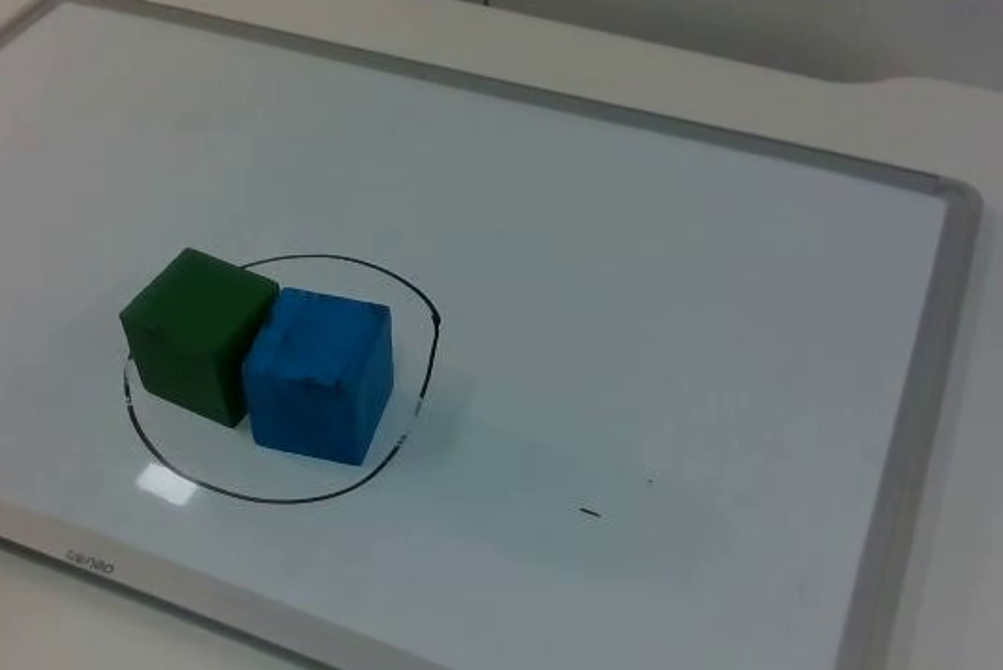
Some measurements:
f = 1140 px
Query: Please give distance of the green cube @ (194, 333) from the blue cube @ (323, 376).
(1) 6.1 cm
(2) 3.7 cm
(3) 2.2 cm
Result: 1
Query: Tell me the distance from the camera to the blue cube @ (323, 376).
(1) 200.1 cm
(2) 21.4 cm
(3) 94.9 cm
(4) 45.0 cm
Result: 4
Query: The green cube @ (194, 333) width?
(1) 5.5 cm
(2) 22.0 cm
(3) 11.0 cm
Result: 1
